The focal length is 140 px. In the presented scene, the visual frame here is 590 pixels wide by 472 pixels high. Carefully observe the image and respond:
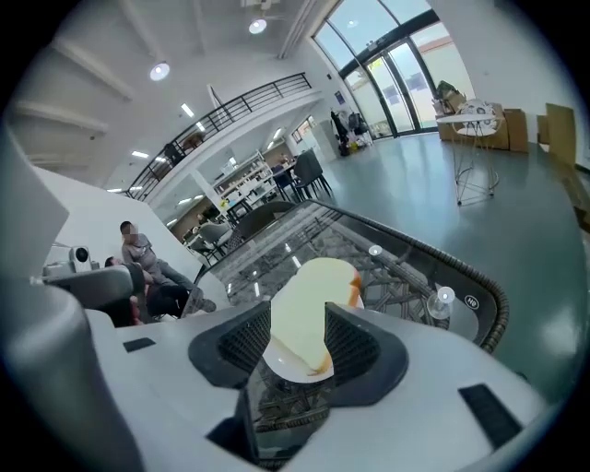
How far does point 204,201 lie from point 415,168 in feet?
27.790

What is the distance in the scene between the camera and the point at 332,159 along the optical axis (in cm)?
496.6

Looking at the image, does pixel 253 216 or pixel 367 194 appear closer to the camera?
pixel 253 216

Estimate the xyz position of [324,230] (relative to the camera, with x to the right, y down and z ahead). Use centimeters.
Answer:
(7.2, -1.2, 35.9)

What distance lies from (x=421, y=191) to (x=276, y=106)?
15.556 feet

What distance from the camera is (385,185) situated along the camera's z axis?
164.7 cm

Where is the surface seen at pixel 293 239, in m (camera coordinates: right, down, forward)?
(-0.008, 0.011, 0.415)

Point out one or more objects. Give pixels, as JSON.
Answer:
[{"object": "bread", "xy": [309, 296]}]

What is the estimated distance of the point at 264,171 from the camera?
4.419 m

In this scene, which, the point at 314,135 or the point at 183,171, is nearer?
the point at 183,171

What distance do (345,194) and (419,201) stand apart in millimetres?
1124

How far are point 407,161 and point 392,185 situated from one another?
0.837m

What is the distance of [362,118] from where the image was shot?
3.557 metres

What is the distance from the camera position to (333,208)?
0.391 m

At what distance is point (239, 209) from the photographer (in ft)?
10.729

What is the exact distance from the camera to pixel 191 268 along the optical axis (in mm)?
2501

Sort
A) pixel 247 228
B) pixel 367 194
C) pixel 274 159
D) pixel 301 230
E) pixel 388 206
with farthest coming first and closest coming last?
pixel 274 159, pixel 367 194, pixel 388 206, pixel 247 228, pixel 301 230

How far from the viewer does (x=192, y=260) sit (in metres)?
2.643
